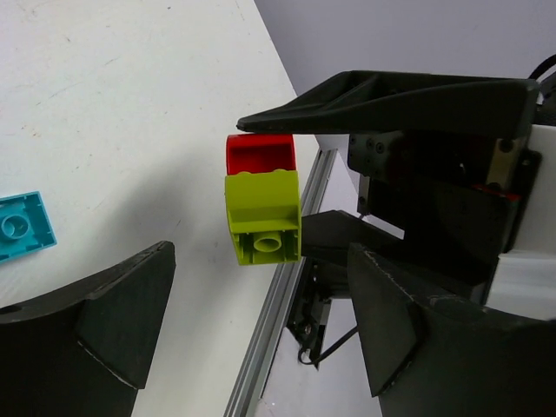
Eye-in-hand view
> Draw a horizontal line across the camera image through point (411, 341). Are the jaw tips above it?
Yep.
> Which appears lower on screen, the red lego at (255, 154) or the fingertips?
The fingertips are lower in the photo.
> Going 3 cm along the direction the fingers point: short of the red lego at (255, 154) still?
yep
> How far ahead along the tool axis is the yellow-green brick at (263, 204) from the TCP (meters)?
Something like 0.012 m.
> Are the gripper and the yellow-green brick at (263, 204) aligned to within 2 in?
yep
